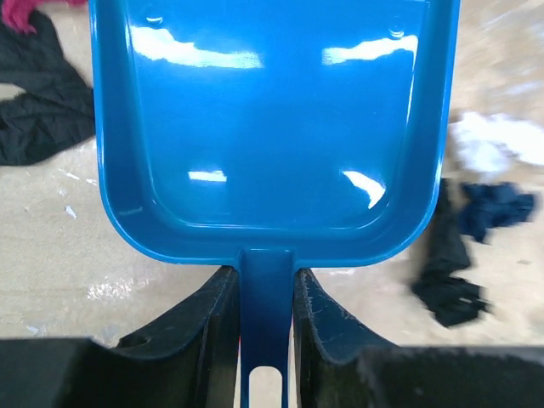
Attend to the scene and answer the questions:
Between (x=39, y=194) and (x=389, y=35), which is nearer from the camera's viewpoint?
(x=389, y=35)

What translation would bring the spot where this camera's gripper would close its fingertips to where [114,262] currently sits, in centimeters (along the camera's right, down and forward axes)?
(-8.6, 0.7, 5.8)

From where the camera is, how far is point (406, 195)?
136 millimetres

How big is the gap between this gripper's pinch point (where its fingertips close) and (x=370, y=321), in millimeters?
110

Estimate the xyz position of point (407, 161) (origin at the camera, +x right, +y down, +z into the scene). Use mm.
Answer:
(52, -16, 137)

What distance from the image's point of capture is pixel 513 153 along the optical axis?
0.224 meters

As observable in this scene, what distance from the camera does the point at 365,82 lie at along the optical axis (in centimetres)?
13.4

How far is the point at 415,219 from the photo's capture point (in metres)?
0.128

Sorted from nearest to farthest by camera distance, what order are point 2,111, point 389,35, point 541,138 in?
point 389,35, point 2,111, point 541,138

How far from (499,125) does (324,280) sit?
0.479 feet

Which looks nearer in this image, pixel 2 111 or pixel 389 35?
pixel 389 35

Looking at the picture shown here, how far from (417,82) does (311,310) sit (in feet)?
0.308

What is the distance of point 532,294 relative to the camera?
0.770 ft

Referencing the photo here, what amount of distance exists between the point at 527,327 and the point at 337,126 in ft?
0.692

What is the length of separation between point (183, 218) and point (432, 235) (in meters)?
0.149

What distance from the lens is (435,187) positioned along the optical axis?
0.124 m

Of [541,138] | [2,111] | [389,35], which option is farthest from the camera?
[541,138]

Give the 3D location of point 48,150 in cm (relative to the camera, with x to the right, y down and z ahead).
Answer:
(-11.5, -2.8, 19.1)

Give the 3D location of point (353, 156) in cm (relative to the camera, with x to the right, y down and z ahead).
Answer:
(3.1, -1.8, 14.0)

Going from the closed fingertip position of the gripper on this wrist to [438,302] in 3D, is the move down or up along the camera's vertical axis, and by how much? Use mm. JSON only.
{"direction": "down", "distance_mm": 30}

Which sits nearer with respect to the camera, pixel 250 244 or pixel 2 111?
pixel 250 244

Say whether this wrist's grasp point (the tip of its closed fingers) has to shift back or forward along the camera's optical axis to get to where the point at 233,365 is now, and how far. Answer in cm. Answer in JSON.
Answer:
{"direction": "back", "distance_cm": 2.7}

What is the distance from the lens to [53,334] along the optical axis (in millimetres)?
207

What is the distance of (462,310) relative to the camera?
198 mm

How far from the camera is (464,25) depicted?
8.38 inches

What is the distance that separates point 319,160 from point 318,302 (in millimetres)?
62

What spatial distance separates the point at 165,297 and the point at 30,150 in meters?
0.103
